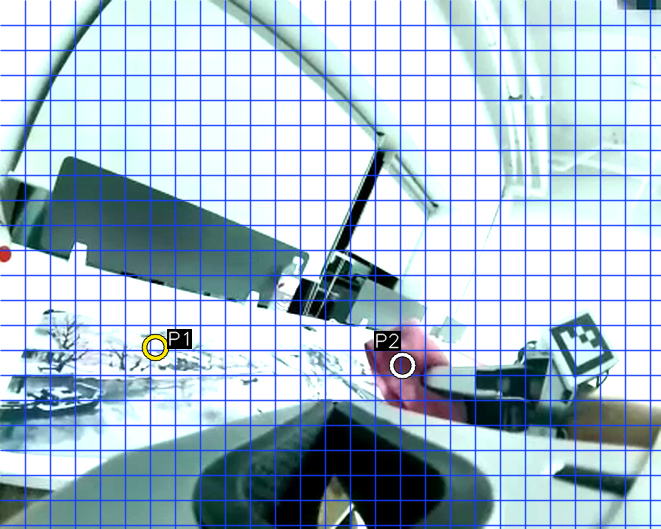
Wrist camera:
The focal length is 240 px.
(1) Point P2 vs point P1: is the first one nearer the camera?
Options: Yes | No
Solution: Yes
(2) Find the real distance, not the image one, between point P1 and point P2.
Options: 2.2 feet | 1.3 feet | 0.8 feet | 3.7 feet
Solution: 1.3 feet
